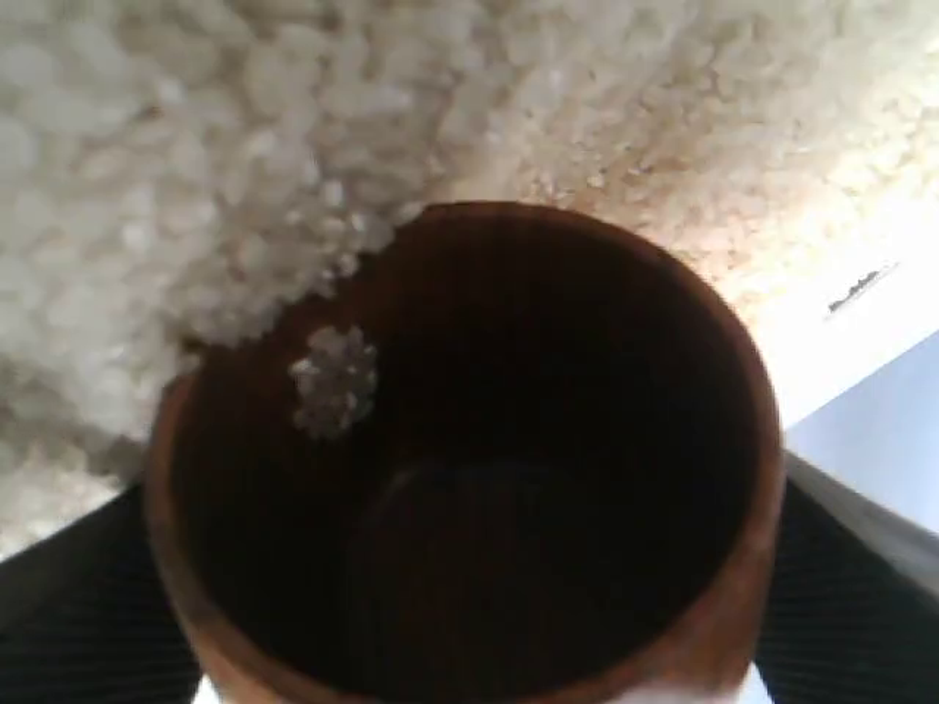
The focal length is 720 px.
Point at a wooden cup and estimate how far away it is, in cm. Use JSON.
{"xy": [484, 470], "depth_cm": 13.6}
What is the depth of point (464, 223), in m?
0.103
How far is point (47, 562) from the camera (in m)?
0.080
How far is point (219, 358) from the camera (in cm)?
9.8
